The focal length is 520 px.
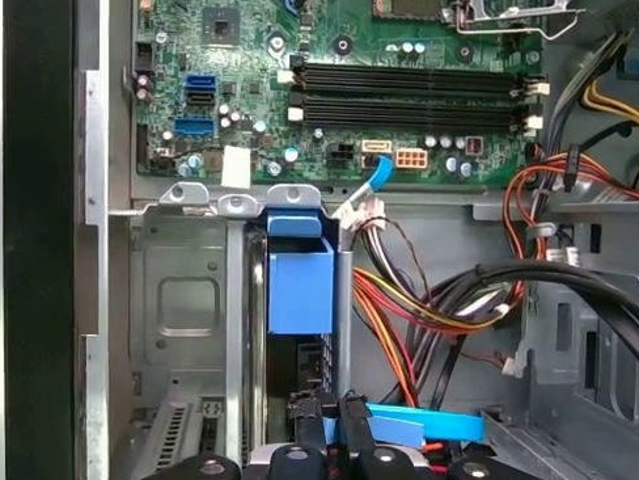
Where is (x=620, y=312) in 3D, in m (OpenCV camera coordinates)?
(0.134, 0.032, 0.239)

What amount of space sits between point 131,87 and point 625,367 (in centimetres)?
32.5

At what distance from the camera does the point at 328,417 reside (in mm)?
162

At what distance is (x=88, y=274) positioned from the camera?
0.15 meters

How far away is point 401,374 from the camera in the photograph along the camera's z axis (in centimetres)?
26.2

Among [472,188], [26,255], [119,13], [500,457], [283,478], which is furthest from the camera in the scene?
[472,188]

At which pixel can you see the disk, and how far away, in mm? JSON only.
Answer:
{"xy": [301, 285], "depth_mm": 166}

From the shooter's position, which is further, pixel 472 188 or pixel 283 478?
pixel 472 188

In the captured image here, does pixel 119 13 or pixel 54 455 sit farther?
pixel 119 13

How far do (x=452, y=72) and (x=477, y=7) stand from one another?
41 millimetres

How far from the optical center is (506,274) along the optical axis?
0.28 metres

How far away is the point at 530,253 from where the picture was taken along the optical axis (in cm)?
31.4

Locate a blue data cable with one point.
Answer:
(419,426)

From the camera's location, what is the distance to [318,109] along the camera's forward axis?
29.9cm

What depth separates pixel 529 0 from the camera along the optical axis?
0.32 metres

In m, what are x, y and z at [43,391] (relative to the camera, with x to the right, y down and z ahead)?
(-0.077, 0.042, 0.140)

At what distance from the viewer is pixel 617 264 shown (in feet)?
0.86

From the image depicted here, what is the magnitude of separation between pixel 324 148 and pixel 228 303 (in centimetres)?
16.0

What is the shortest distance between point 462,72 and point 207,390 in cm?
24.6
